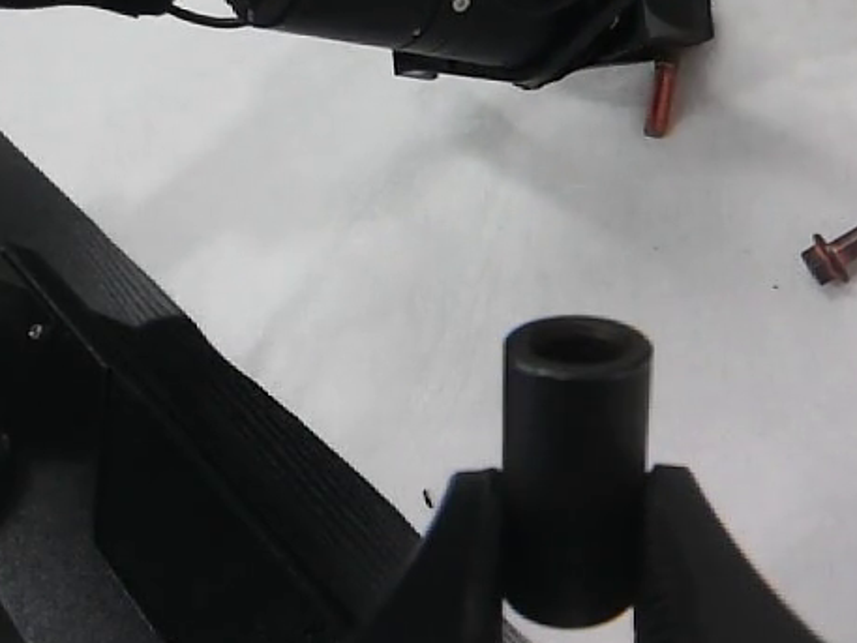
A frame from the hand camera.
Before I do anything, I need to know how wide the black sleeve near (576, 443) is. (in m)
0.017
